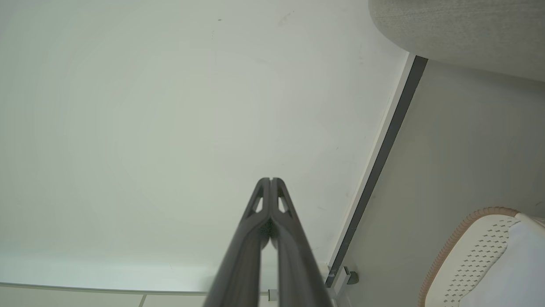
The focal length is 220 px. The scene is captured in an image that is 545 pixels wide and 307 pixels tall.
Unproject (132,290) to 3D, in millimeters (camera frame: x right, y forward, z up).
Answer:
(-578, 822, -562)

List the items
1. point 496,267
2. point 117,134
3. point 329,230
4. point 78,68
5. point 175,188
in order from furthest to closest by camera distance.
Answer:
point 329,230
point 175,188
point 117,134
point 78,68
point 496,267

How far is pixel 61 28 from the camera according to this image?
53.5 centimetres

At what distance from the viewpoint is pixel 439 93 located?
58.9cm

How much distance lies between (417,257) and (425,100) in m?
0.465

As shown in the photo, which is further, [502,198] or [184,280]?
[184,280]

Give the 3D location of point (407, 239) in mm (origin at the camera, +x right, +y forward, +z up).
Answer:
(428, 648, -270)

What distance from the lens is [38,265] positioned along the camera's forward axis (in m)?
0.942

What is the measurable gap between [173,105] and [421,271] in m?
0.875

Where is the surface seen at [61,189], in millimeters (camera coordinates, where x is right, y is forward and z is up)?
(-777, 753, -128)

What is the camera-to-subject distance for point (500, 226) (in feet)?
1.075

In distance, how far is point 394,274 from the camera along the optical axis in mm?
685

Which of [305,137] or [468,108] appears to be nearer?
[468,108]

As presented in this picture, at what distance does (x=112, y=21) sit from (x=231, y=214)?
707 mm

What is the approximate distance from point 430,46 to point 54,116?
93.8 centimetres

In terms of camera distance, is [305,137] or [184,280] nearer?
[305,137]

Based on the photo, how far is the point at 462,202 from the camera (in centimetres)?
48.9

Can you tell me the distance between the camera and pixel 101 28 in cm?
54.5

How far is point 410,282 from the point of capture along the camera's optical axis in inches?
24.21

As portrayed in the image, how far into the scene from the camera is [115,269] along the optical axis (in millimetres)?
989

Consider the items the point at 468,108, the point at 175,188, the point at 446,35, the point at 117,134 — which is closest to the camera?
the point at 446,35

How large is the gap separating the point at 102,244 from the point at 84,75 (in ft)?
2.390

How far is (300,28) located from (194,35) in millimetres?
274
